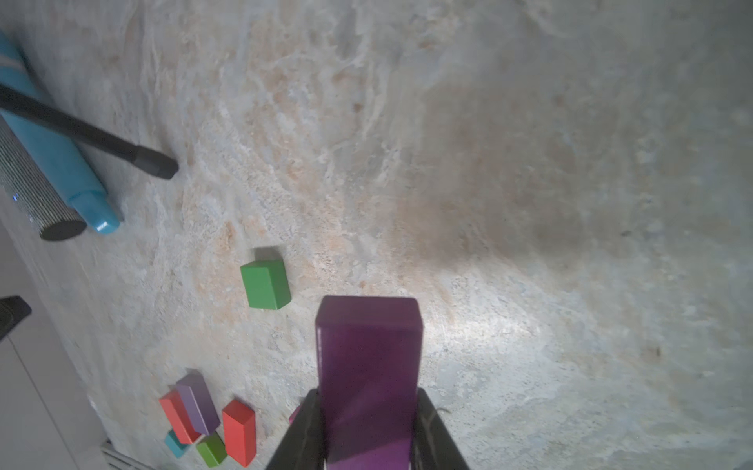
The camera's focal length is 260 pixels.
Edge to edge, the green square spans 3 centimetres.
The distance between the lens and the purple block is 8 centimetres.
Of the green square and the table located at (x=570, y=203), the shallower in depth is the table.
